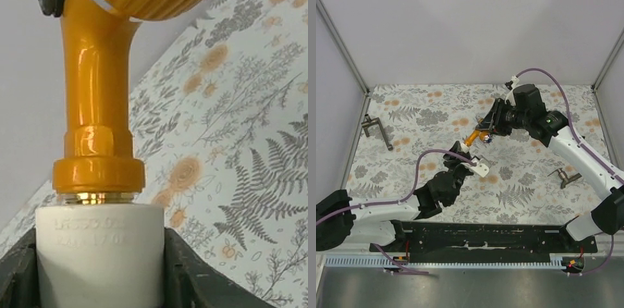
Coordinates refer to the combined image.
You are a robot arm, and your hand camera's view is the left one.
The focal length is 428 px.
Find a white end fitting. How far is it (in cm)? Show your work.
Position in the image: (99, 255)
Endpoints: (41, 303), (162, 303)
Apparent size = 162 − 41 = 121 px
Actual size ≈ 3.3 cm
Depth = focal length × actual size ÷ apparent size = 428 × 3.3 ÷ 121 = 11.7 cm
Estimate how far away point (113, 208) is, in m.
0.12
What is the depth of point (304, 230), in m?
0.34
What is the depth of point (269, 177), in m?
0.39
